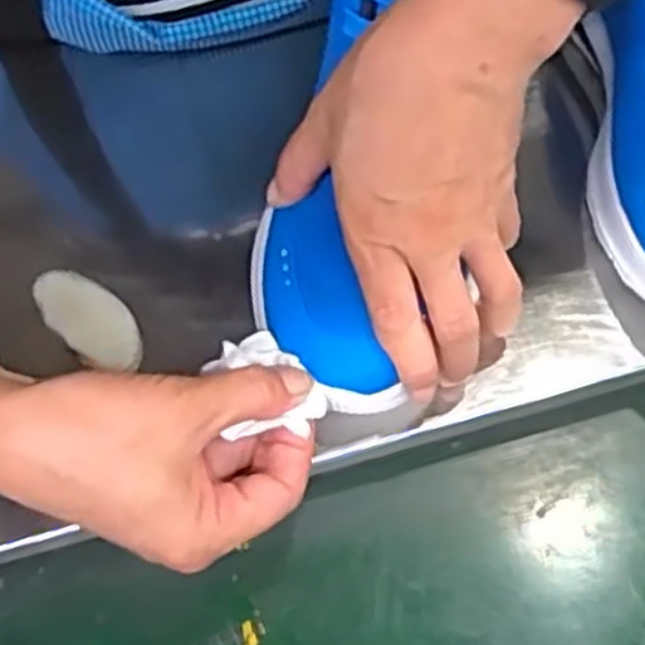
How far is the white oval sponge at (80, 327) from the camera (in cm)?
39.8
